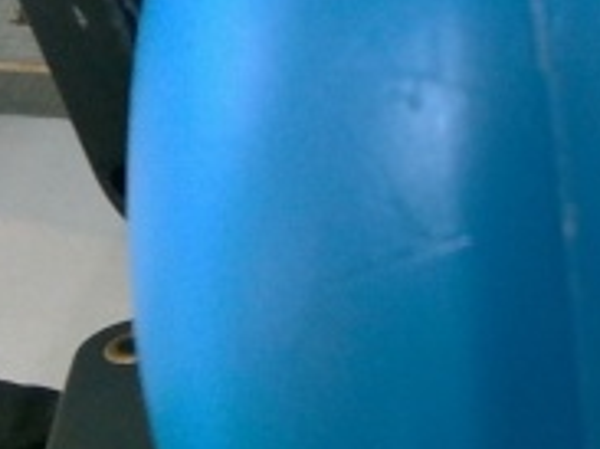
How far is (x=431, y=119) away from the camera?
0.05 meters

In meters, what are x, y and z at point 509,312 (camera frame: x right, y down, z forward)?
(0.015, 0.006, 0.049)

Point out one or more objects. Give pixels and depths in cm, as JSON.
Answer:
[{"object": "blue bottle", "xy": [559, 244], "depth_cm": 4.8}]

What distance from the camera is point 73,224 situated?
128.3 centimetres

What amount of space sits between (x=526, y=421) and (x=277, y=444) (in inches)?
0.73

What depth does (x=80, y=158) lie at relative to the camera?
1376mm

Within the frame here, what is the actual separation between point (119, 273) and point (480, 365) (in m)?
1.18

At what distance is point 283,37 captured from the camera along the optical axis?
5.3cm

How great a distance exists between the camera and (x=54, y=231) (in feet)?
4.21

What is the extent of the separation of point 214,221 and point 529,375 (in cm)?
2.6

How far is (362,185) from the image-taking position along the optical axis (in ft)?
0.17

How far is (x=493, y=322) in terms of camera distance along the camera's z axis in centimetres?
4.9

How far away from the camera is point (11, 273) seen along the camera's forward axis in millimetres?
1249

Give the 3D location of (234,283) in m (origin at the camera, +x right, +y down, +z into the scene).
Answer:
(-0.005, 0.004, 0.056)
